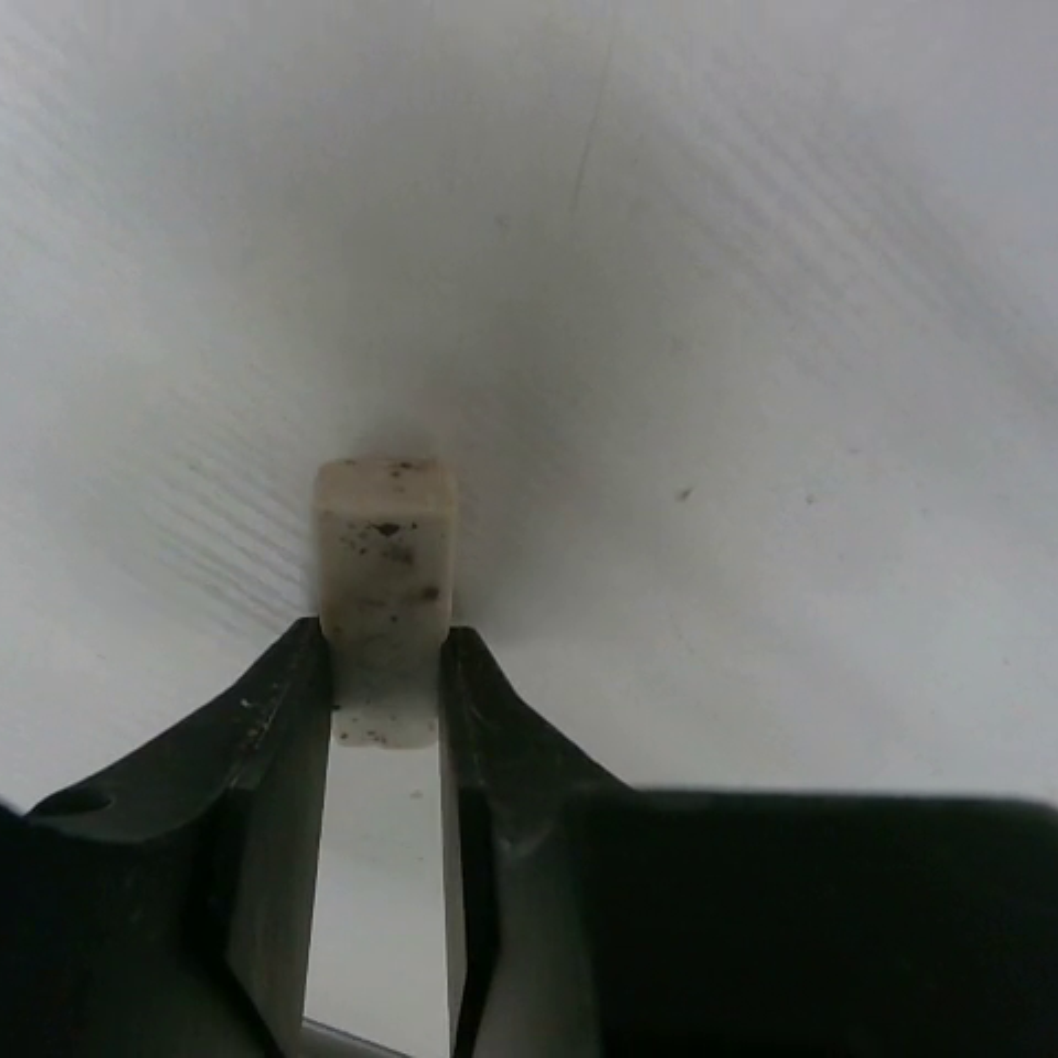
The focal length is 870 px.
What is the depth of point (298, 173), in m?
0.11
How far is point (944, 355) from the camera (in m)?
0.12
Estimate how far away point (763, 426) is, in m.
0.13
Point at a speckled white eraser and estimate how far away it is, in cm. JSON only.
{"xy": [386, 512], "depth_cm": 12.5}
